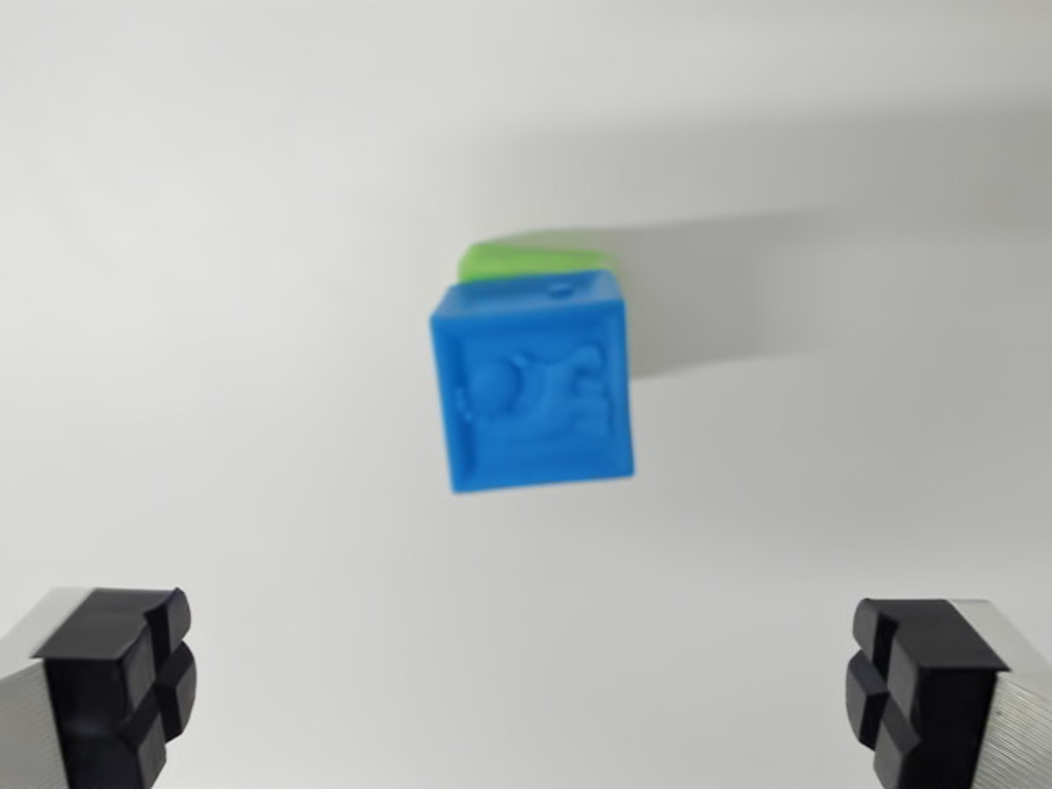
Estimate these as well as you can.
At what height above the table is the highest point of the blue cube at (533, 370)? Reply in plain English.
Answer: It reaches 10.3 centimeters.
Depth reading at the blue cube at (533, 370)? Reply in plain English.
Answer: Its depth is about 23.4 centimeters.
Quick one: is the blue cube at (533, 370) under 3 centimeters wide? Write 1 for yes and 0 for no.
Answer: 0
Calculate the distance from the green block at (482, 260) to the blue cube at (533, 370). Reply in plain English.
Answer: About 7.0 centimeters, straight-line.
